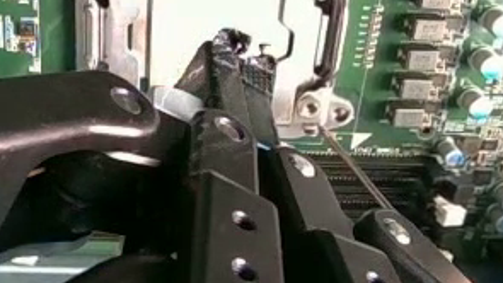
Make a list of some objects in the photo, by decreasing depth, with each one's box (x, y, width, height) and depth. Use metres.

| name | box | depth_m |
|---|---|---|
| cylindrical capacitor | [433, 136, 34, 33] | 0.233 |
| cylindrical capacitor | [457, 84, 37, 37] | 0.224 |

